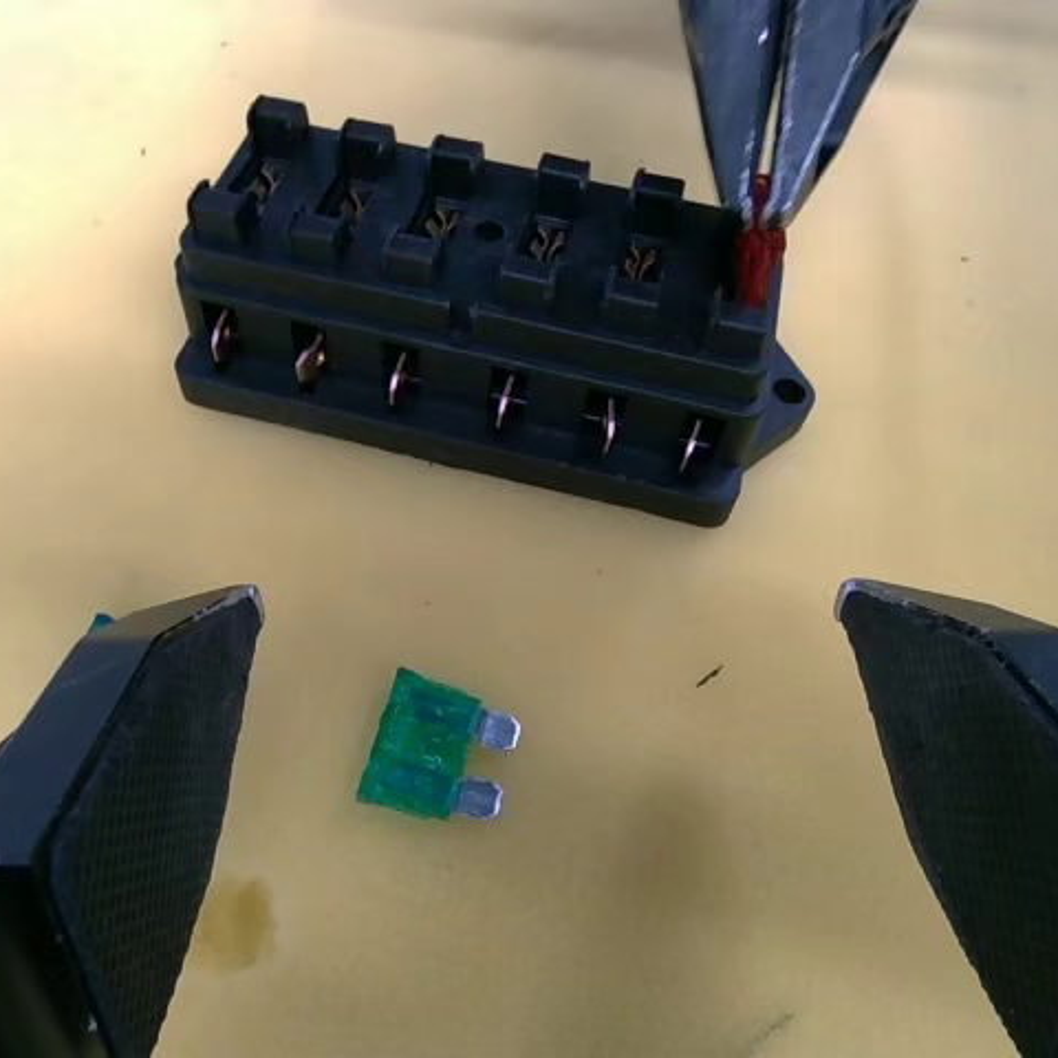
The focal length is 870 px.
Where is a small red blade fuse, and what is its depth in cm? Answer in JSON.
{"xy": [752, 267], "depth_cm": 12.0}
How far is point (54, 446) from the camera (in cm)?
14.6
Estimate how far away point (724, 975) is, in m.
0.10
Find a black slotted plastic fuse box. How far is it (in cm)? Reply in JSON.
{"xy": [470, 331], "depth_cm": 13.2}
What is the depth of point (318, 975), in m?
0.10
